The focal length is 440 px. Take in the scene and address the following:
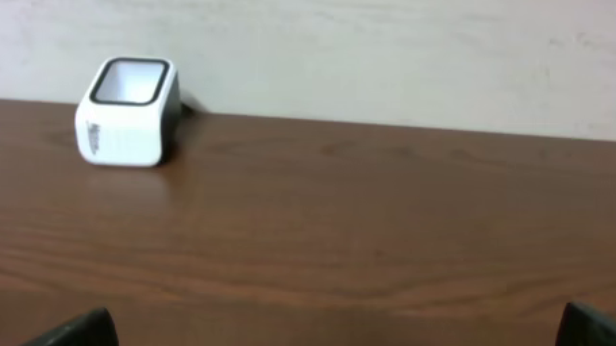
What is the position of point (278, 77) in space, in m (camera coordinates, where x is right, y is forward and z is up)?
(-0.037, 0.579, 0.124)

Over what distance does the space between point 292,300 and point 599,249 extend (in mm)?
283

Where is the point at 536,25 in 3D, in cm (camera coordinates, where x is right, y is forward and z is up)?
(27.8, 52.1, 18.0)

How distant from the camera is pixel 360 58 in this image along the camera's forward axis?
21.97 inches

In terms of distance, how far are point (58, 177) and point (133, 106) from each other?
4.19 inches

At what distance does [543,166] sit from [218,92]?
16.69 inches

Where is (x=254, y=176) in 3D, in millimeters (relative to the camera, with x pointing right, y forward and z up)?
(-56, 473, -4)

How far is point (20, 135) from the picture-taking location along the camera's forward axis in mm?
542

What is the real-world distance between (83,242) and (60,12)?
1.110ft

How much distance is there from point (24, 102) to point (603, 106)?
2.579 ft

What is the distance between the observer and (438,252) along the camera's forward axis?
0.370 meters

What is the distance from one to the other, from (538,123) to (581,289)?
1.015 feet

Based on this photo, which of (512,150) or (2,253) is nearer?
(2,253)

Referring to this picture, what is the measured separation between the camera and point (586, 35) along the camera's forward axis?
0.522 m

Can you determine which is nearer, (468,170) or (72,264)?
(72,264)

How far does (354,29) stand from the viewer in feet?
1.776

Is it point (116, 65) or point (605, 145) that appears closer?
point (116, 65)

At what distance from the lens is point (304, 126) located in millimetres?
586

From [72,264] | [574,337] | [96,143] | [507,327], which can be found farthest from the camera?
[96,143]

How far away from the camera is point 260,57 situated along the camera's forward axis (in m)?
0.569

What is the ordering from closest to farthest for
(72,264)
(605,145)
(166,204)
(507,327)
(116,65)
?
1. (507,327)
2. (72,264)
3. (166,204)
4. (116,65)
5. (605,145)

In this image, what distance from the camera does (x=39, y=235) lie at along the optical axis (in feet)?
1.248

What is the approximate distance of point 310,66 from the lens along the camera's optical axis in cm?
56.9
